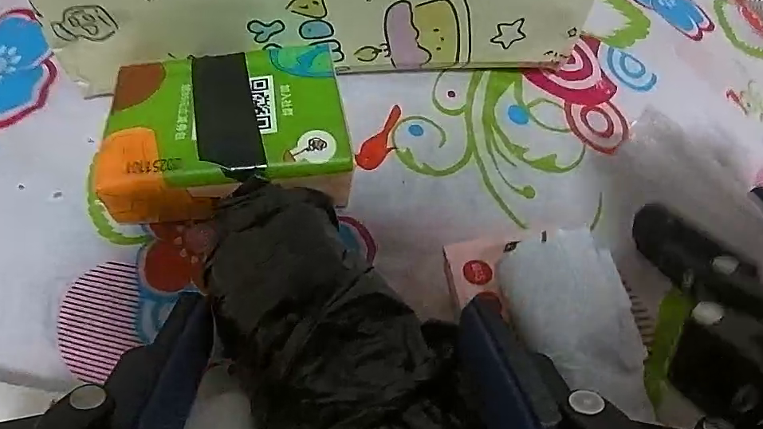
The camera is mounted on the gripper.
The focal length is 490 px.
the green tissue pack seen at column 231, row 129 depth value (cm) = 13
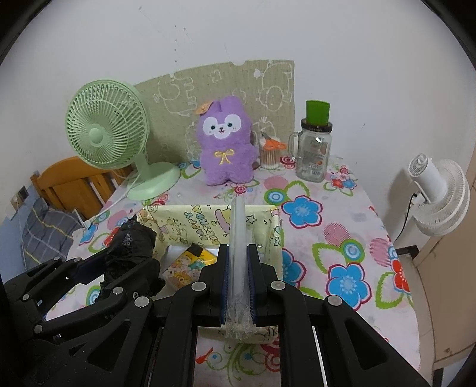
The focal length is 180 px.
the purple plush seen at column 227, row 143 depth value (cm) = 39
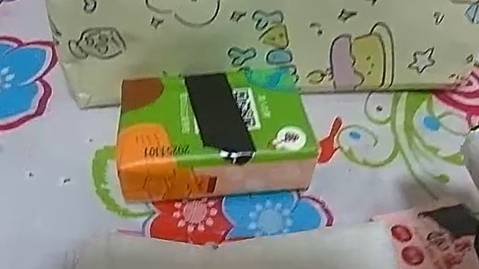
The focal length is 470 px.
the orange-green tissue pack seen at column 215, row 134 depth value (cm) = 17
